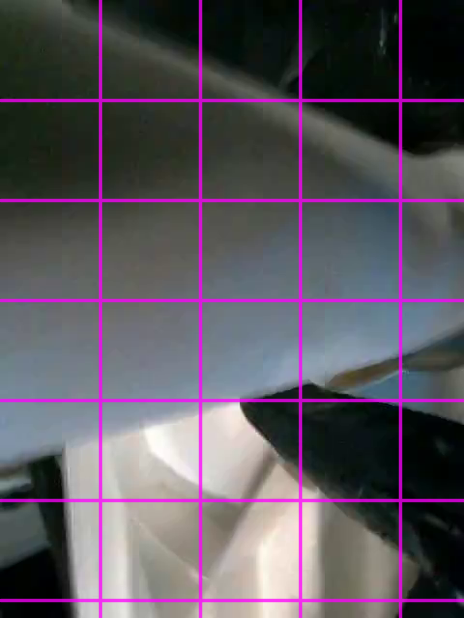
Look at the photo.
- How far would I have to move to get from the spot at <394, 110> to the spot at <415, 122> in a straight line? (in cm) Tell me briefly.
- Approximately 0.4 centimetres.
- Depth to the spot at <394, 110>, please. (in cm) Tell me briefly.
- About 5.9 centimetres from the camera.
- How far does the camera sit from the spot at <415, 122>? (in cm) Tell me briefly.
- The spot at <415, 122> sits about 6.0 centimetres away.
